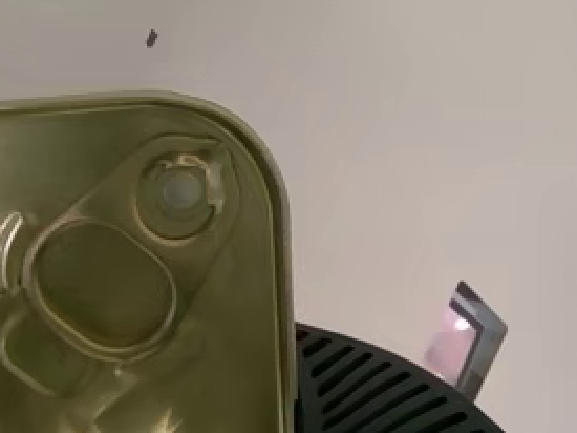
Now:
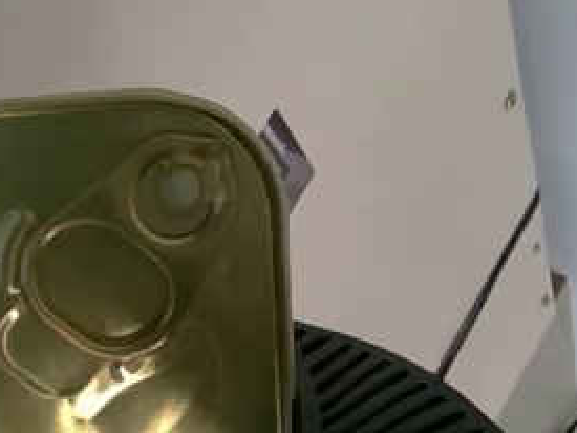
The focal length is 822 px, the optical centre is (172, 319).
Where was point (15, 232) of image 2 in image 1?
moved
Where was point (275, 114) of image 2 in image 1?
[462, 283]
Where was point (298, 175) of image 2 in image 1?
[493, 332]
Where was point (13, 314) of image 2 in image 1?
moved
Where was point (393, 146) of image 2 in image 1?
out of view
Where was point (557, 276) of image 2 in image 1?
out of view
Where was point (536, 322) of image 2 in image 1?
out of view
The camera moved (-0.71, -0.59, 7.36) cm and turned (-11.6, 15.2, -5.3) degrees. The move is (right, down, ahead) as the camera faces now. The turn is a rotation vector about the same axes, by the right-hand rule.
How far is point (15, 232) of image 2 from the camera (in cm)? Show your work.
In image 1: it moved, so can't triangulate
Depth ≈ 10.8 cm
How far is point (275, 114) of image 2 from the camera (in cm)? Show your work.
In image 1: (462, 283)
Lens distortion: small
With the camera's turn undone = (462, 283) rotated by (11.6, -15.2, 5.3) degrees = (246, 135)
Disparity in x = 246 - 275 = -29 px
Pixels from centre = 246 - 172 = 74 px
Depth = (focal length · move right - pixels from centre · move ahead) / disparity = (822 · (-0.71) - 74 · 7.36) / (-29) = (-583.62 - 544.64) / (-29) = -1128.26 / (-29) = 38.9 cm
